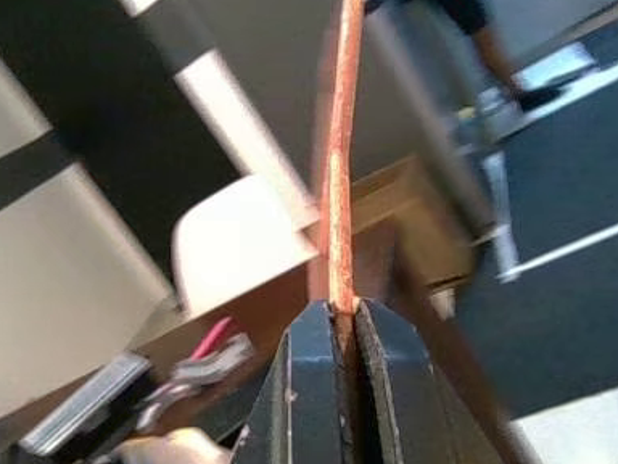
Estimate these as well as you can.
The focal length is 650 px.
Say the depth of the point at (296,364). The point at (296,364) is at a depth of 8.5 cm.
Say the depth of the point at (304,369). The point at (304,369) is at a depth of 8.4 cm.
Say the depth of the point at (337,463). The point at (337,463) is at a depth of 7.1 cm.
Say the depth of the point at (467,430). The point at (467,430) is at a depth of 7.8 cm.
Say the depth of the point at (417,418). The point at (417,418) is at a depth of 7.7 cm.
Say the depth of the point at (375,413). The point at (375,413) is at a depth of 8.3 cm.
